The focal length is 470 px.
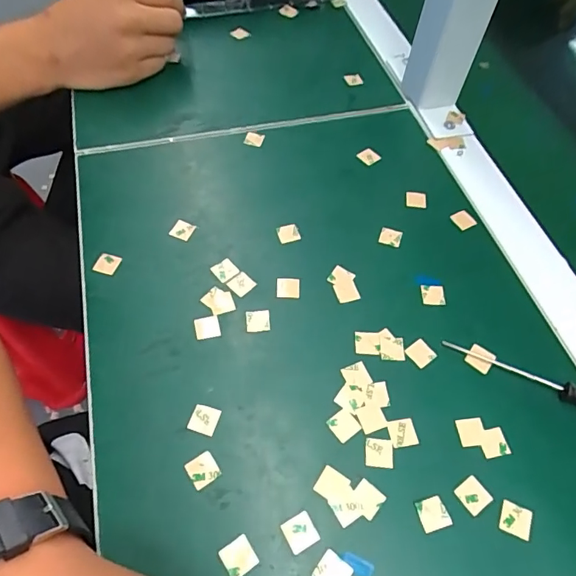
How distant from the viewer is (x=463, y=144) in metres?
0.41

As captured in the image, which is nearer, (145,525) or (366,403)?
(145,525)

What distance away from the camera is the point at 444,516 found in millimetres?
248

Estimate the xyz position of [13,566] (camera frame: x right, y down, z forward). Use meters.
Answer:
(-0.106, 0.108, 0.181)

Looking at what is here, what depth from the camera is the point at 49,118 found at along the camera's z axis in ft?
2.45

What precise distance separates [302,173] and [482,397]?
0.22 m

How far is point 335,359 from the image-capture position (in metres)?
0.29

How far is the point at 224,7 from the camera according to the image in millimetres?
486

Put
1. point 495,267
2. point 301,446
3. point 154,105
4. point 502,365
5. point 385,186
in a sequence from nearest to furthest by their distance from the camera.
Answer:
point 301,446 < point 502,365 < point 495,267 < point 385,186 < point 154,105

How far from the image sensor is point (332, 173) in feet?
1.24

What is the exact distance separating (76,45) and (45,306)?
0.32 metres

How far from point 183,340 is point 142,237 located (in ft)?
0.30

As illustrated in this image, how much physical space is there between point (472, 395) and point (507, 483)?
0.05m

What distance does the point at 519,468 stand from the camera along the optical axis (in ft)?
0.87

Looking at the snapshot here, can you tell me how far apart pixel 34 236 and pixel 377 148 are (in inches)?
16.52

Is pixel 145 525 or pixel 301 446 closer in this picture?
pixel 145 525

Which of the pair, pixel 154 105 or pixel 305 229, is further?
pixel 154 105

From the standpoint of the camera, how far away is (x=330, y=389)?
0.28 meters

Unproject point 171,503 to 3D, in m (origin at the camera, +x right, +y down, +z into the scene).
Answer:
(-0.061, 0.113, 0.247)

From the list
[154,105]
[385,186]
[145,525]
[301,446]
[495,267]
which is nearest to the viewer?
[145,525]

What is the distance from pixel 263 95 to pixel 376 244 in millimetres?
197

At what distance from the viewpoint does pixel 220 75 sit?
443 millimetres

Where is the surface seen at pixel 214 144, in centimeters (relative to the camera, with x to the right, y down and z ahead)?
(-6.3, -12.4, 40.3)
